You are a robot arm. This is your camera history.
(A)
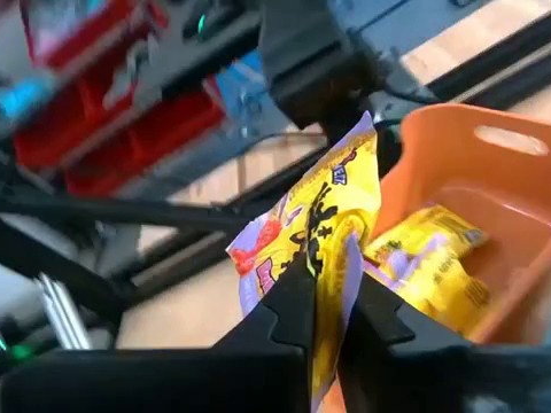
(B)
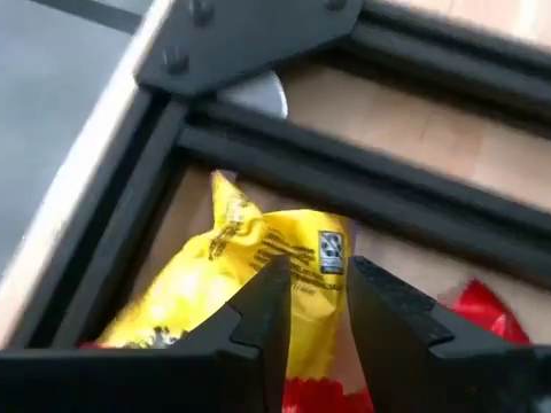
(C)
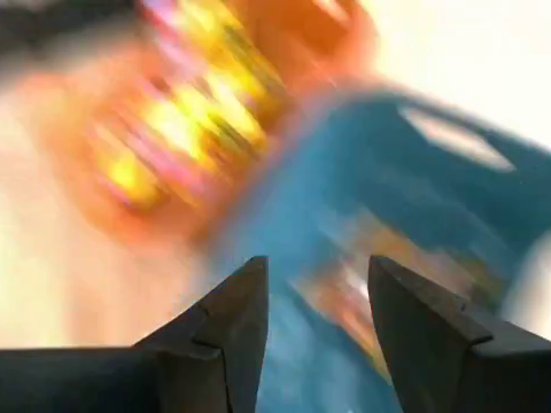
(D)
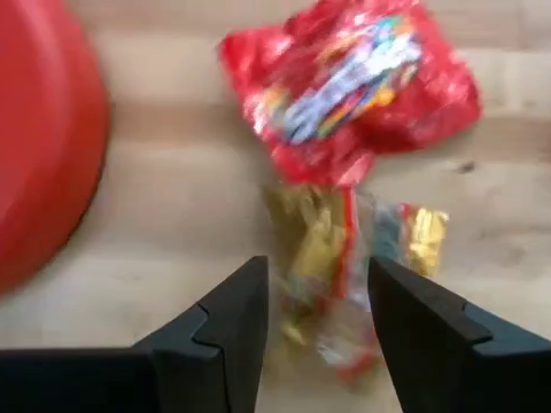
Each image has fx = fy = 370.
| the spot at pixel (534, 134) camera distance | 141mm |
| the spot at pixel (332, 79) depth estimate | 125mm |
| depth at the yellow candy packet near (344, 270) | 122mm |
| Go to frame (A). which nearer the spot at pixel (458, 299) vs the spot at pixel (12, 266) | The spot at pixel (458, 299) |
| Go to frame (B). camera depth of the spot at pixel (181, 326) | 106mm |
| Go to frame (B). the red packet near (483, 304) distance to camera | 117mm |
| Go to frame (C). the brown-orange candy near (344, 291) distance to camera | 240mm |
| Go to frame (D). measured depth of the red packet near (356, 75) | 125mm |
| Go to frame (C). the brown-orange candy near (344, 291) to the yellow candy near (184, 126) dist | 180mm |
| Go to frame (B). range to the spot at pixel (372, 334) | 82mm |
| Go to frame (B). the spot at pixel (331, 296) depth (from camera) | 108mm |
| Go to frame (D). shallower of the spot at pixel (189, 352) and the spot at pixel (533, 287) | The spot at pixel (189, 352) |
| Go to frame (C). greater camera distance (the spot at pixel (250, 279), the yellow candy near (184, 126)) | The yellow candy near (184, 126) |
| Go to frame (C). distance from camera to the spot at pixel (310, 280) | 247mm |
